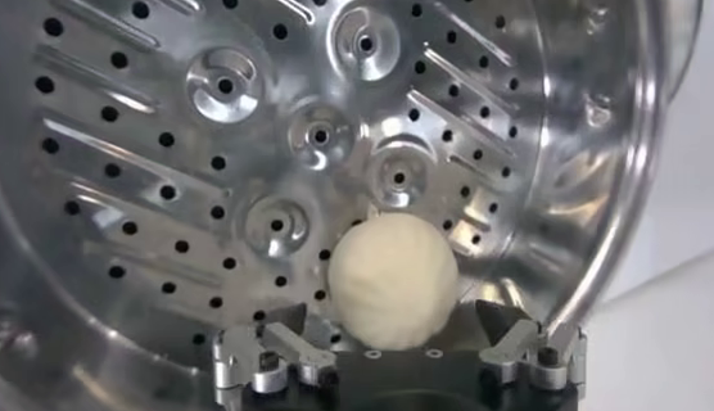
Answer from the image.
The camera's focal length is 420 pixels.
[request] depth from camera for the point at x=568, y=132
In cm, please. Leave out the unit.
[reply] 23.4
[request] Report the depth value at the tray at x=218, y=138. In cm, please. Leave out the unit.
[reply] 19.7
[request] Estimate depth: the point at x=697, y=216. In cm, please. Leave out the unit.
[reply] 55.1
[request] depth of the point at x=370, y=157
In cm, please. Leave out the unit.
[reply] 22.2
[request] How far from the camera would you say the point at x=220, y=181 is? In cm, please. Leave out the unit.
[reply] 20.1
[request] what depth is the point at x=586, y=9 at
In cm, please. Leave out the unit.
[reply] 19.7
